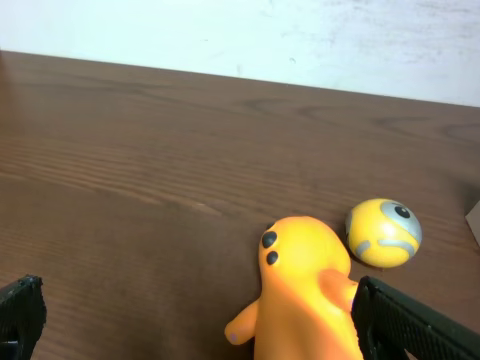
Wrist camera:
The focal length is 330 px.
Cutting away the image from the top down, is the orange toy gone before the yellow ball? no
On the horizontal interval spanning the centers of the orange toy and the yellow ball, which end, right or left, is the orange toy at? left
Sliding the yellow ball straight sideways in the image until it meets the orange toy, which direction would it travel: right or left? left
